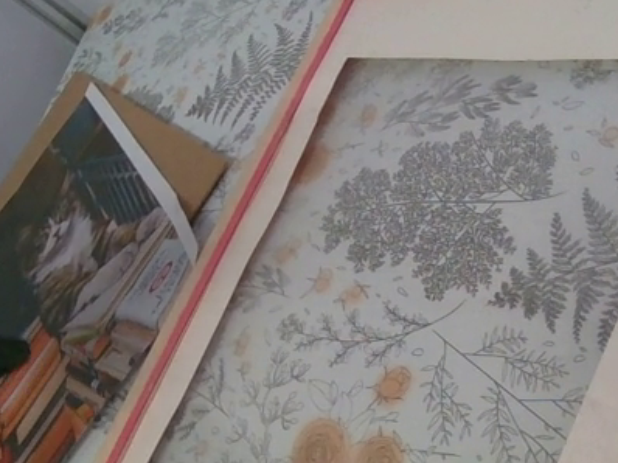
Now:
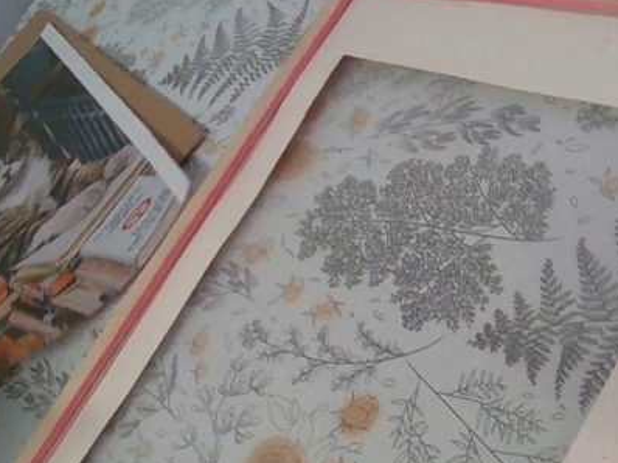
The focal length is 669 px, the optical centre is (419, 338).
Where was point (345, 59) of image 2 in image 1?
[349, 62]
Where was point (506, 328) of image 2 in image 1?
[523, 284]
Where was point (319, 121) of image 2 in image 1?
[331, 124]
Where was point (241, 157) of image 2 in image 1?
[263, 167]
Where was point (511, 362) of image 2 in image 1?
[530, 315]
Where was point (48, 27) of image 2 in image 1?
[91, 85]
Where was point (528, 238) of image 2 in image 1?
[535, 197]
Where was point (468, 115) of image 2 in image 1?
[468, 93]
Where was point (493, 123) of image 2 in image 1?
[492, 96]
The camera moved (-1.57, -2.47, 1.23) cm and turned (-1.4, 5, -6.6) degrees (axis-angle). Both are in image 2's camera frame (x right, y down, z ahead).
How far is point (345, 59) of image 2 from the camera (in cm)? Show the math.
In image 1: (349, 62)
Lens distortion: small
Without the rotation = (349, 62) rotated by (1.4, -5, 6.6) degrees = (322, 30)
Disparity in y = 30 − 59 = -29 px
Pixels from centre = 30 − 338 = -308 px
Depth = (focal length × move down − pixels from centre × move ahead) ÷ disparity = (669 × (-2.47) − (-308) × 1.23) ÷ (-29) = (-1652.43 − (-378.84)) ÷ (-29) = -1273.59 ÷ (-29) = 43.9 cm
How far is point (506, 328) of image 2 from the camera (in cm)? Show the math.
In image 1: (523, 284)
Lens distortion: small
Without the rotation = (523, 284) rotated by (1.4, -5, 6.6) degrees = (471, 277)
Disparity in y = 277 − 328 = -51 px
Pixels from centre = 277 − 338 = -61 px
Depth = (focal length × move down − pixels from centre × move ahead) ÷ disparity = (669 × (-2.47) − (-61) × 1.23) ÷ (-51) = (-1652.43 − (-75.03)) ÷ (-51) = -1577.4 ÷ (-51) = 30.9 cm
